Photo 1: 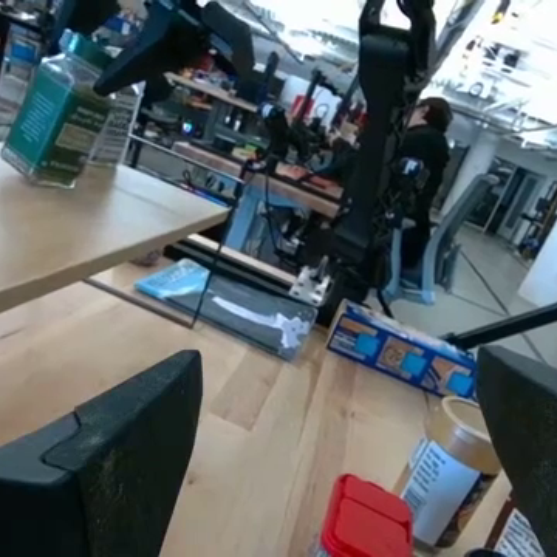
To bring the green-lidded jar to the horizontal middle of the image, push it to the right.
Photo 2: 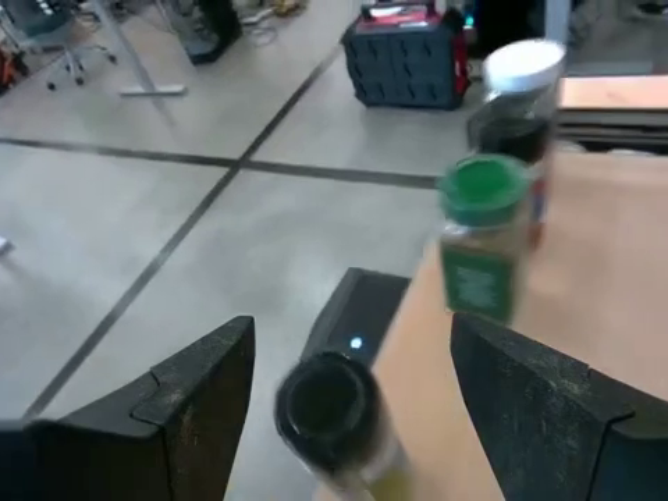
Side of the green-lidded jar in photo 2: right.
